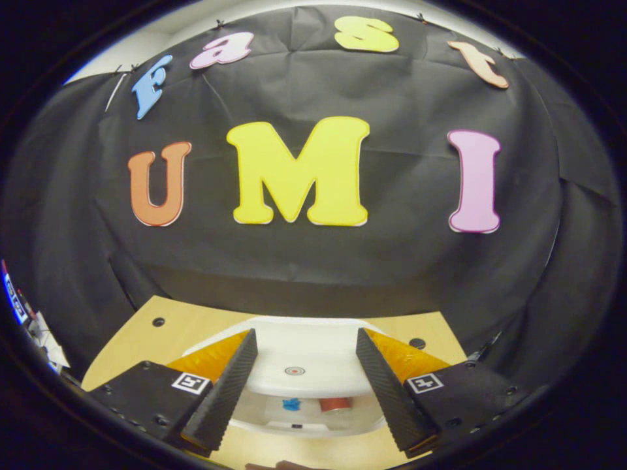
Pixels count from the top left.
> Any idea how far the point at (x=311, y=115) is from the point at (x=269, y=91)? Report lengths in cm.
15.0
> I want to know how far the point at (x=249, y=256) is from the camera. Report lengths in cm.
56.9
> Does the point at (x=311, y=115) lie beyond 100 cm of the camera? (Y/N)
N
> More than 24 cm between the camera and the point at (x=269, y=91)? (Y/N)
Y
